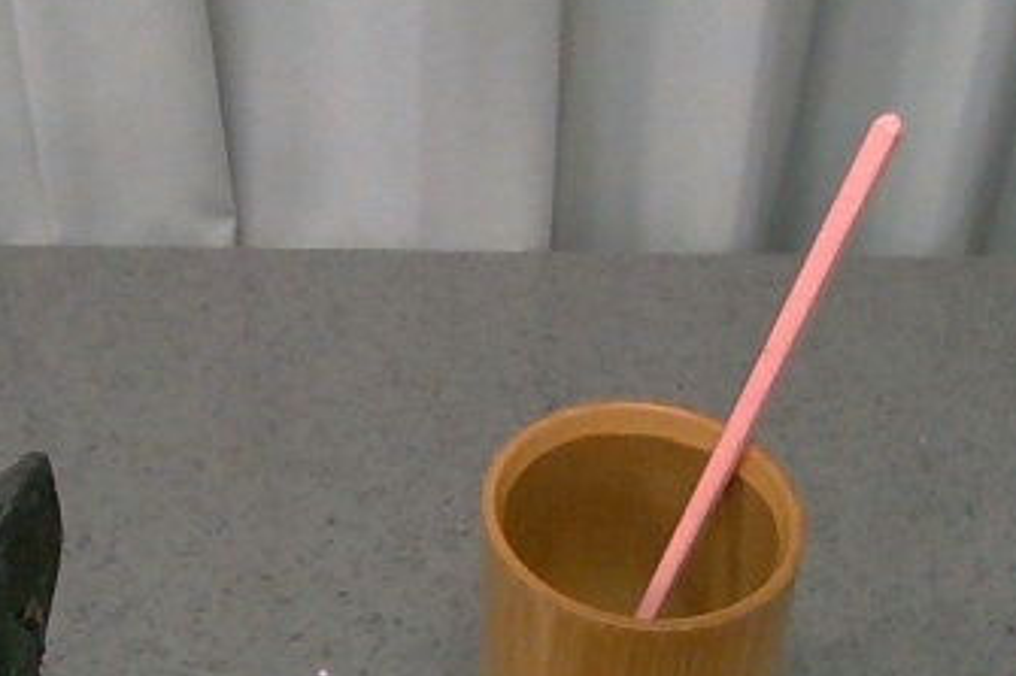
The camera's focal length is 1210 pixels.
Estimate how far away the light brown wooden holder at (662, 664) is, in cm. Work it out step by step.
Physical size: about 7.5 cm
Opposite edges: (484, 662), (778, 666)
Apparent size = sqrt((778 - 484)^2 + (666 - 662)^2) = 294 px
Distance from the camera = focal length * physical size / apparent size = 1210 * 7.5 / 294 = 30.9 cm
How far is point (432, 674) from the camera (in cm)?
42.2
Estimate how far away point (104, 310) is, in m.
0.609
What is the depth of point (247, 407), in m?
0.545
